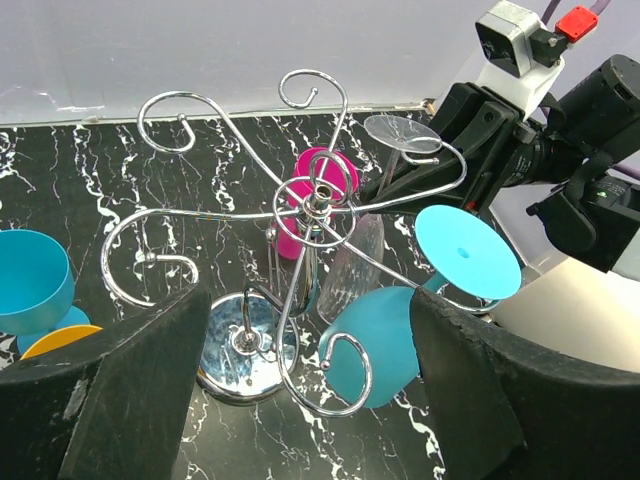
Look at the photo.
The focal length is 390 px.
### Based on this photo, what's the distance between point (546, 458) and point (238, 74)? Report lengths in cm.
about 72.8 centimeters

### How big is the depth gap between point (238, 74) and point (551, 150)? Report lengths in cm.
about 35.3 centimeters

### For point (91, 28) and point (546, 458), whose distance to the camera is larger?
point (91, 28)

